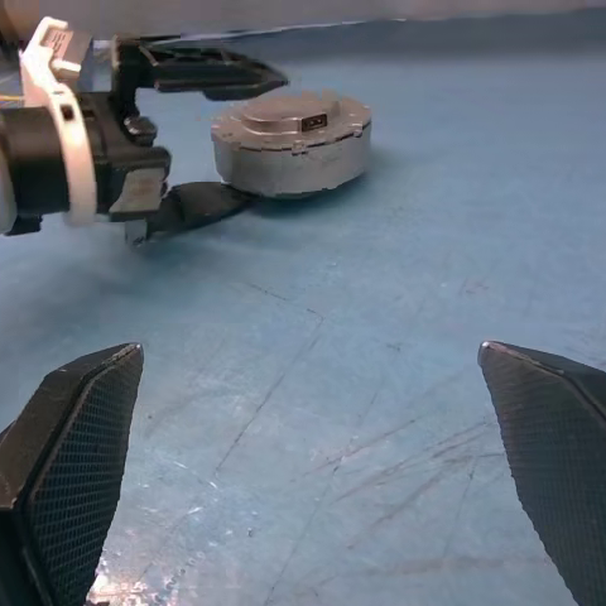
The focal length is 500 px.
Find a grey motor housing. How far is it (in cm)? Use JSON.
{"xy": [302, 144], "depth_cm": 26.2}
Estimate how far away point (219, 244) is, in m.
0.275
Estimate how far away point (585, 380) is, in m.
0.075
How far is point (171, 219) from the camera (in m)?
0.292
